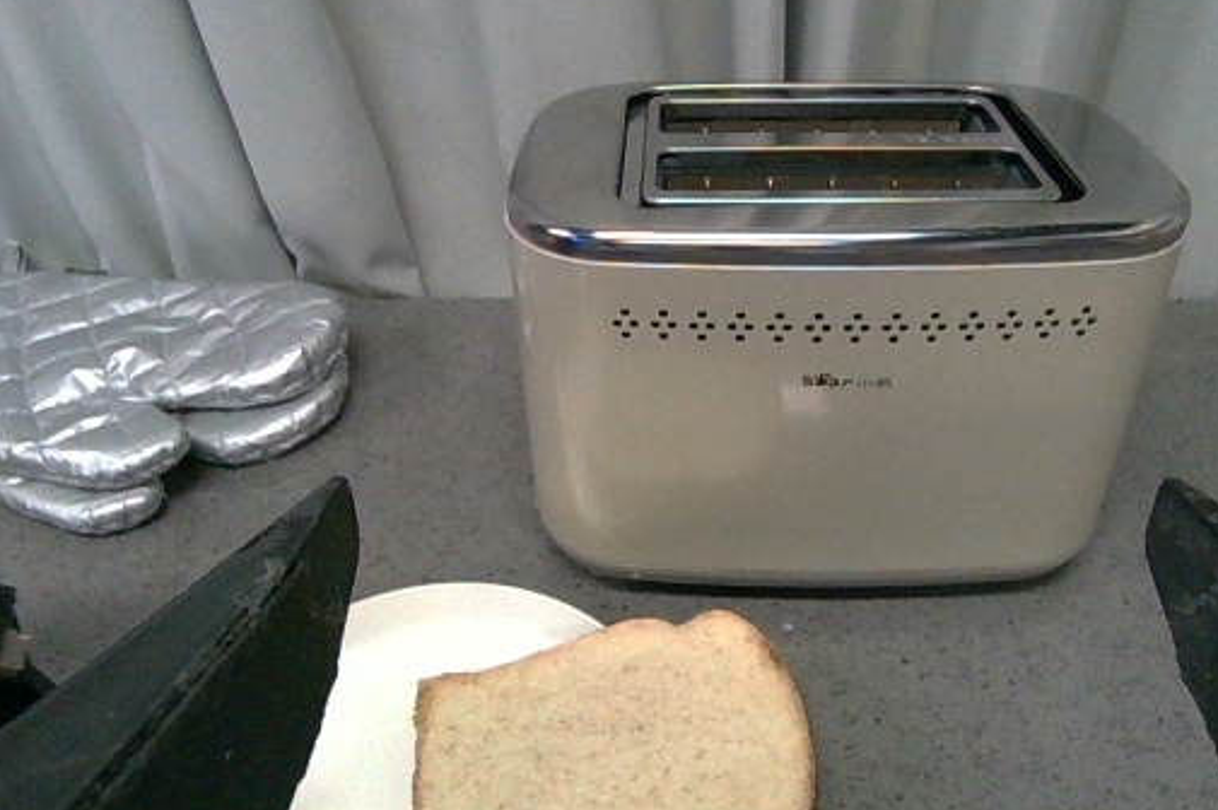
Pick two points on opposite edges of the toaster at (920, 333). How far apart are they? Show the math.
Actual size ≈ 23.0 cm
Edges: (522, 333), (1151, 333)
Size in pixels = 1151 − 522 = 629 px
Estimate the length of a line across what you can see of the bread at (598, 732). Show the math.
Actual size ≈ 13.8 cm
Edges: (418, 732), (806, 732)
Size in pixels = 806 − 418 = 388 px
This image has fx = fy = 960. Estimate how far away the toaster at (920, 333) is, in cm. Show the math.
Depth = focal length × actual size / size in pixels = 960 × 23.0 / 629 = 35.1 cm
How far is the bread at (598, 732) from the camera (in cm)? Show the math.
Depth = focal length × actual size / size in pixels = 960 × 13.8 / 388 = 34.1 cm
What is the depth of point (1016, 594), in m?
0.42
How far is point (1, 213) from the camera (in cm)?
60.7
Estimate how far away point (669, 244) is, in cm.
32.0
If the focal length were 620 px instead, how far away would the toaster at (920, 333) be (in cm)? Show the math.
Depth = focal length × actual size / size in pixels = 620 × 23.0 / 629 = 22.7 cm
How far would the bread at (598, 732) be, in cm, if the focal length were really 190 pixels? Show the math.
Depth = focal length × actual size / size in pixels = 190 × 13.8 / 388 = 6.8 cm
